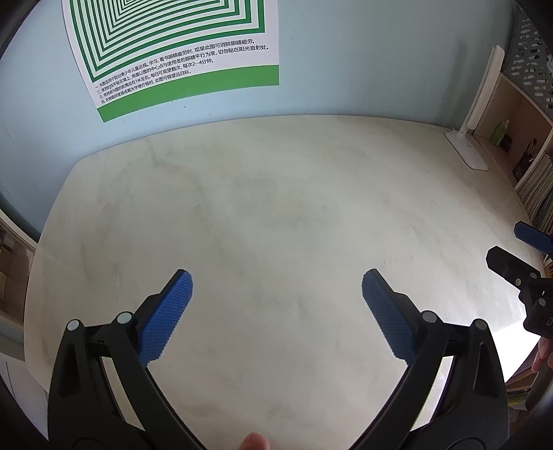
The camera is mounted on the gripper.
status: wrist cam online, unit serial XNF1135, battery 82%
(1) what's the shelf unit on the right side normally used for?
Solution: It is normally used for storing and holding things.
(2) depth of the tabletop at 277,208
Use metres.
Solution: 0.290 m
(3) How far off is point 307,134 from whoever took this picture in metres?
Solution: 0.398 m
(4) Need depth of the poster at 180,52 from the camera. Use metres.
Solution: 0.310 m
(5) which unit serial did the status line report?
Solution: The reported unit serial is XNF1135.
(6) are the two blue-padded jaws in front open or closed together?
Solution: The two blue-padded jaws are open, with a wide gap between them.
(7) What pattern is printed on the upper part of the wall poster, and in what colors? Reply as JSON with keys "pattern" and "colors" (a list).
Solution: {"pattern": "nested concentric squares", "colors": ["green", "white"]}
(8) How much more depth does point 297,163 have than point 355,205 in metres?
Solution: 0.057 m
